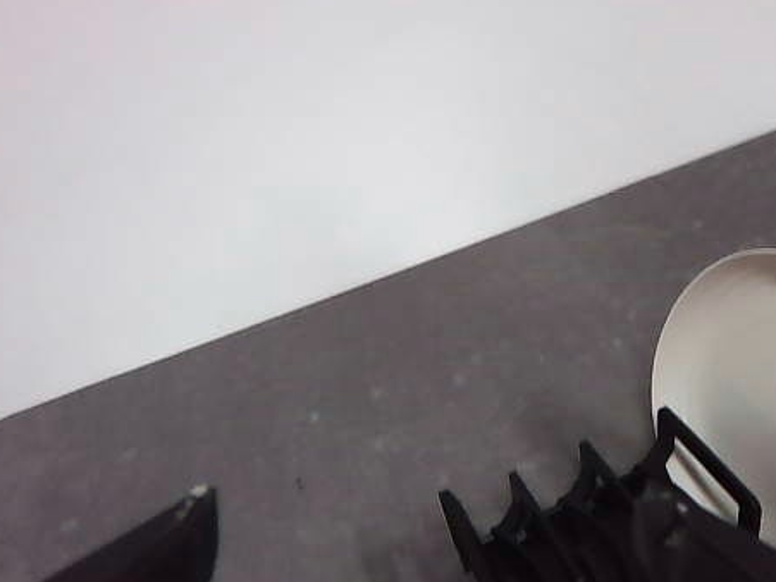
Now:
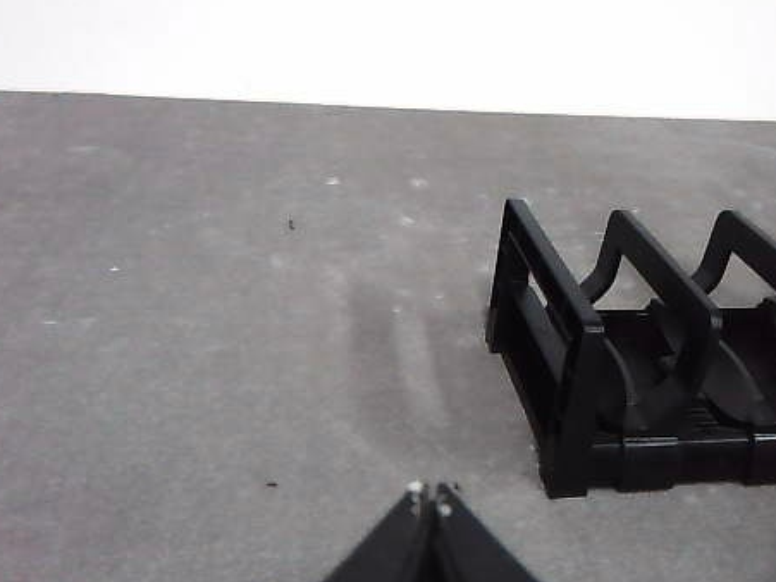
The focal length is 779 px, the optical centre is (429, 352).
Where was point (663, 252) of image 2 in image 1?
[545, 515]
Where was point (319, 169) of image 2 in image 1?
[301, 406]
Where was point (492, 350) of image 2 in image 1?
[466, 569]
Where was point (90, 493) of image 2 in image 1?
out of view
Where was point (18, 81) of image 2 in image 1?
[47, 390]
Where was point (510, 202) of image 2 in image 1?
[441, 490]
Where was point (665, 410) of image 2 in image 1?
out of view
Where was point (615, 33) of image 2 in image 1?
[484, 175]
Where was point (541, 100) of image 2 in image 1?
[446, 241]
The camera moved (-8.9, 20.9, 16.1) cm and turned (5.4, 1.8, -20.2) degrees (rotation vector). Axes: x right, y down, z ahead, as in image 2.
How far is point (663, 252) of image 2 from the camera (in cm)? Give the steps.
Same point in image 1: (545, 515)
Lens distortion: small
With the camera's turn undone = (545, 515) rotated by (-5.4, -1.8, 20.2) degrees = (446, 618)
Disparity in y = 618 - 252 = 366 px
Pixels from centre = 618 - 352 = 266 px
Depth = (focal length * move down - pixels from centre * move ahead) / disparity = (779 * 20.9 - 266 * 16.1) / 366 = (16281.1 - 4282.6) / 366 = 11998.5 / 366 = 32.8 cm
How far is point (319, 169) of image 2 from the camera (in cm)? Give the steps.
Same point in image 1: (301, 406)
Lens distortion: small
With the camera's turn undone = (301, 406) rotated by (-5.4, -1.8, 20.2) degrees = (251, 427)
Disparity in y = 427 - 169 = 258 px
Pixels from centre = 427 - 352 = 75 px
Depth = (focal length * move down - pixels from centre * move ahead) / disparity = (779 * 20.9 - 75 * 16.1) / 258 = (16281.1 - 1207.5) / 258 = 15073.6 / 258 = 58.4 cm
